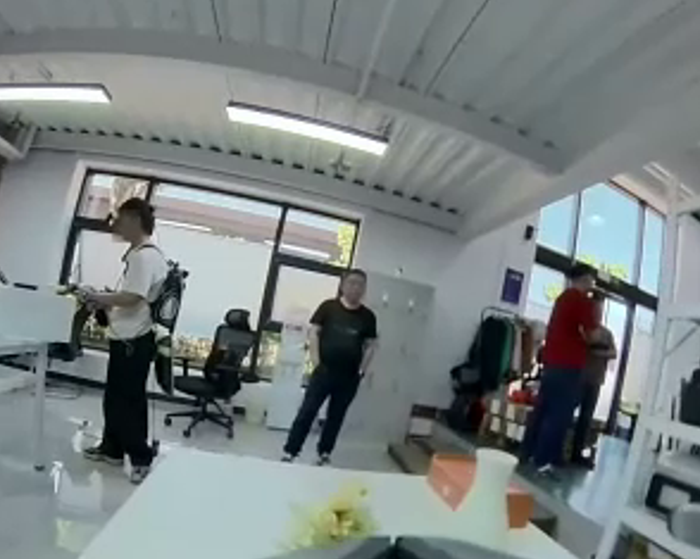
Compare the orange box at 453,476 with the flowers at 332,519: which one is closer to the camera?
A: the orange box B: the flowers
B
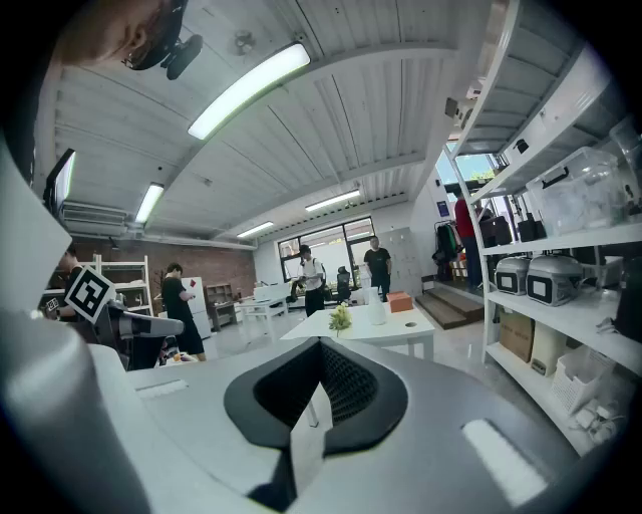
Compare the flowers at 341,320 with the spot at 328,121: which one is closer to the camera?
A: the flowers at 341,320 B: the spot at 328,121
A
